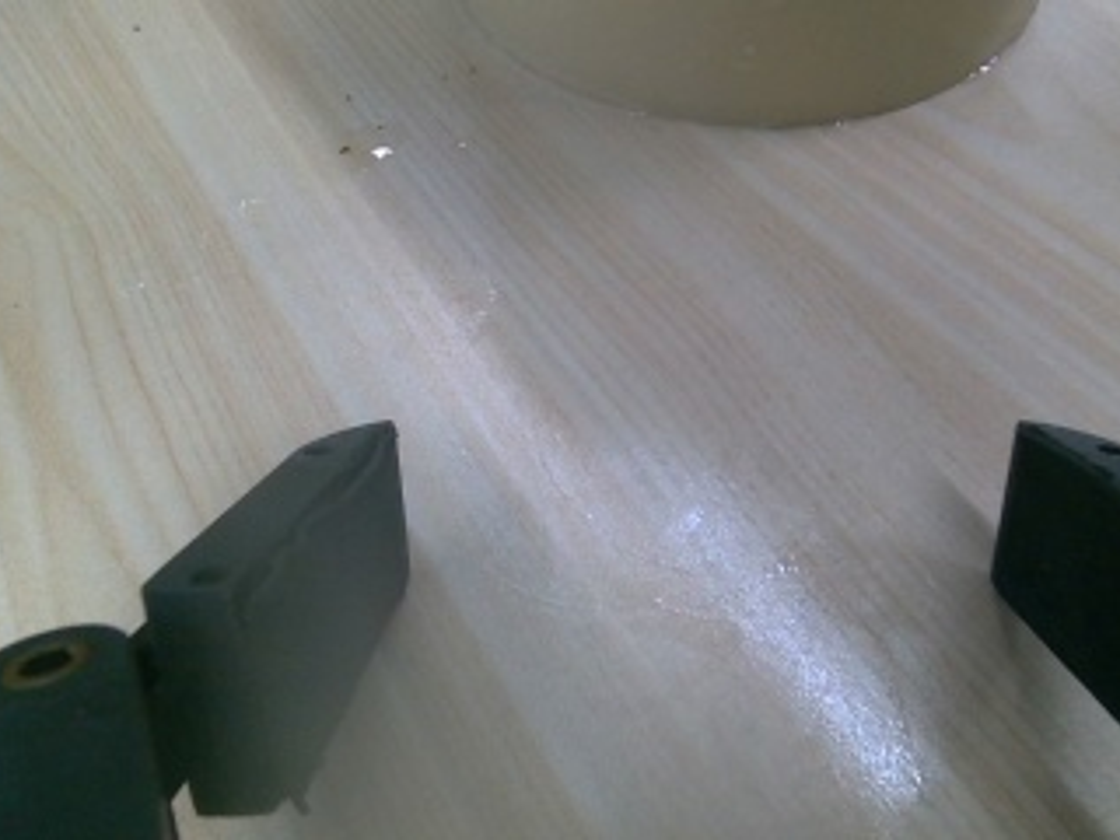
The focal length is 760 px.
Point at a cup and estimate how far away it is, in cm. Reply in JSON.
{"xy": [750, 61], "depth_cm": 13.3}
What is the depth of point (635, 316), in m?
0.12
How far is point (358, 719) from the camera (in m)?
0.09
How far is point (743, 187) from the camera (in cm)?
13.7
